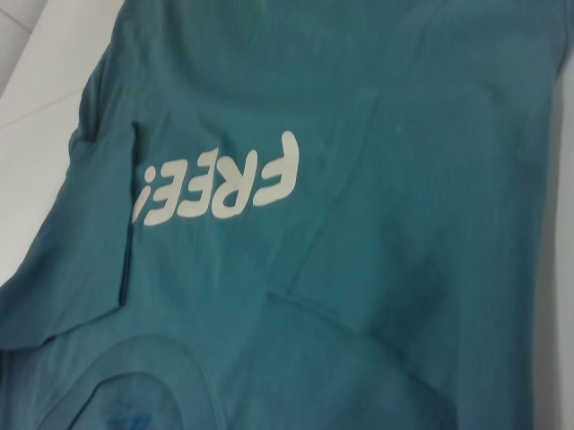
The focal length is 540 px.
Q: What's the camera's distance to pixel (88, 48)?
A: 69.0 cm, roughly.
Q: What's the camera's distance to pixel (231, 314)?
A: 30.7 cm, roughly.
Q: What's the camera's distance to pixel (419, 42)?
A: 31.0 cm, roughly.
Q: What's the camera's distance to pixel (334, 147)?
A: 31.4 cm, roughly.
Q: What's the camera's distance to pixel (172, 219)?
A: 39.4 cm, roughly.
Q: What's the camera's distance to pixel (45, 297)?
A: 45.4 cm, roughly.
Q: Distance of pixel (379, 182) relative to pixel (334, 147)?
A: Approximately 4.6 cm.
